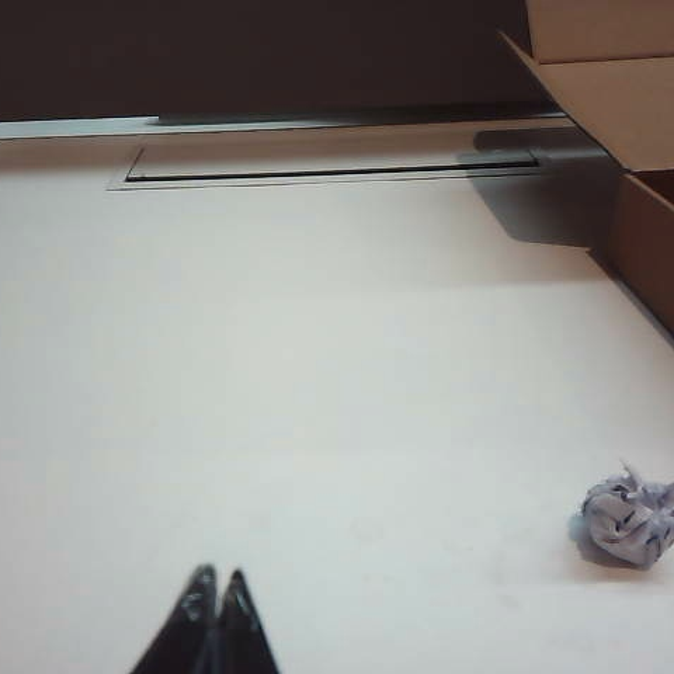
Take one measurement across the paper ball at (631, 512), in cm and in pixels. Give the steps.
True size ≈ 3.2 cm
Opposite edges: (614, 560), (644, 480)
Size in pixels = √((644 - 614)² + (560 - 480)²) = 85 px
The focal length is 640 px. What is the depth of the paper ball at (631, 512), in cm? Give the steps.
Distance = focal length × true size / size in pixels = 640 × 3.2 / 85 = 24.1 cm
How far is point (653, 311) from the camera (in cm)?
37.3
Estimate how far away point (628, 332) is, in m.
0.360
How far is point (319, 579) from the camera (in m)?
0.242
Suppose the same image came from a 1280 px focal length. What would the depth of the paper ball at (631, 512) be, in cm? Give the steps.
Distance = focal length × true size / size in pixels = 1280 × 3.2 / 85 = 48.2 cm
